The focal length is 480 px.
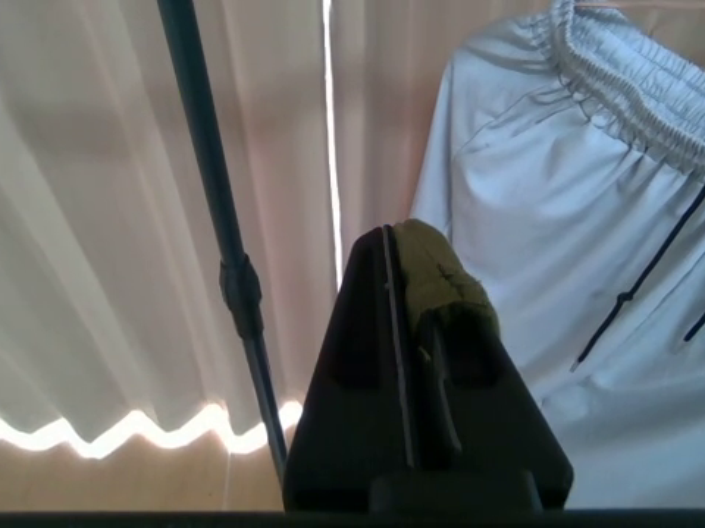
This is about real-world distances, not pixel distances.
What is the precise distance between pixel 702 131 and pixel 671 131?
0.019 metres

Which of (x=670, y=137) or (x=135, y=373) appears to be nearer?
(x=670, y=137)

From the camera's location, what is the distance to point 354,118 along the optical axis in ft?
2.065

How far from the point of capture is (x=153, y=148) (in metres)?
0.645

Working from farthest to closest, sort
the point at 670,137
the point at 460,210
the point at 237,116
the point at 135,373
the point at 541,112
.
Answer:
the point at 135,373
the point at 237,116
the point at 460,210
the point at 541,112
the point at 670,137

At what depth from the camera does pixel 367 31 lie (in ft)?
1.832

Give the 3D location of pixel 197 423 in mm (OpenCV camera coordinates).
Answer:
(-382, 392, 1187)

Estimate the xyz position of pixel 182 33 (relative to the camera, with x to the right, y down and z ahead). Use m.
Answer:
(-0.097, -0.133, 0.276)

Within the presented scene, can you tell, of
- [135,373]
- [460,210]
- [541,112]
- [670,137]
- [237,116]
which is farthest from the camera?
[135,373]

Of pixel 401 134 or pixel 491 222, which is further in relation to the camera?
pixel 401 134

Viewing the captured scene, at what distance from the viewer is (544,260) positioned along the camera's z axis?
19.34 inches

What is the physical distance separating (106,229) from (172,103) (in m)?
0.255

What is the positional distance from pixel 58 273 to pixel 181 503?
582 millimetres

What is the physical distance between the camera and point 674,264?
377mm

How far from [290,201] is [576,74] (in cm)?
46.1

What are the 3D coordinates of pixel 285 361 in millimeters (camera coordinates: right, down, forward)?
(-149, 216, 1071)

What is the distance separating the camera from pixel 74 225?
72.7 cm

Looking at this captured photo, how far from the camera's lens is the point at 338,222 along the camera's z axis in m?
0.752

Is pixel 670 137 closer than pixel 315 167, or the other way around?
pixel 670 137

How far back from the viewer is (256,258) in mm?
847

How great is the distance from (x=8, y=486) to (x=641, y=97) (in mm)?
1394

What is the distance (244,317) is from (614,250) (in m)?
0.339

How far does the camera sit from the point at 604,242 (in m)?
0.429
